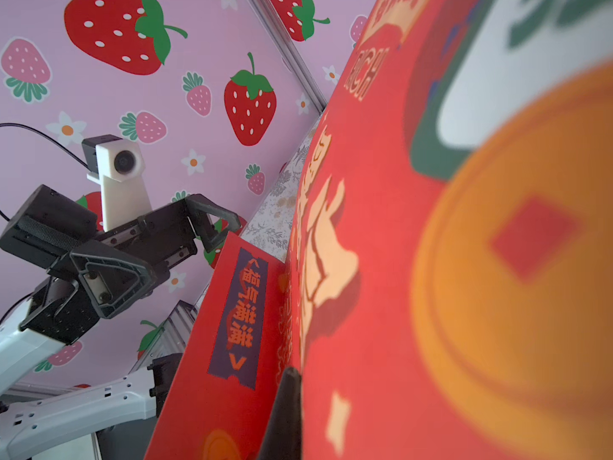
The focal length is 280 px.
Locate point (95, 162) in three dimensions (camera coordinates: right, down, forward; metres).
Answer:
(-0.190, -0.057, 0.251)

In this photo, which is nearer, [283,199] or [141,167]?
[141,167]

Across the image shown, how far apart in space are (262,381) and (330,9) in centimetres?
75.3

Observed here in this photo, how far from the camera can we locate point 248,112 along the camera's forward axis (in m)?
0.802

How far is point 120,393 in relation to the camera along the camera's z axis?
45.8 cm

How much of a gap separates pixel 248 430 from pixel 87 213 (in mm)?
302

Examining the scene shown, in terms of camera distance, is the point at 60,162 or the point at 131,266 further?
the point at 60,162

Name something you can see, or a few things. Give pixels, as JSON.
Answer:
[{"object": "bag", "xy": [449, 281]}]

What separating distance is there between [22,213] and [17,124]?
1.267ft

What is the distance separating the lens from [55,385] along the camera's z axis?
0.675 m

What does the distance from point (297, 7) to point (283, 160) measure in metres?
0.385

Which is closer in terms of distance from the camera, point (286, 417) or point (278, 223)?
point (286, 417)

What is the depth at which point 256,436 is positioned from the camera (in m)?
0.116

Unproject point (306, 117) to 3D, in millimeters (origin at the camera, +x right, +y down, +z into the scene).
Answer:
(1, -354, 944)

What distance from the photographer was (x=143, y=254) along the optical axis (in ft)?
0.906

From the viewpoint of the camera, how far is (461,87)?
5.6 cm

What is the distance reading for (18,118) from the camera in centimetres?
51.2

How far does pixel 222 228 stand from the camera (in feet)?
1.018
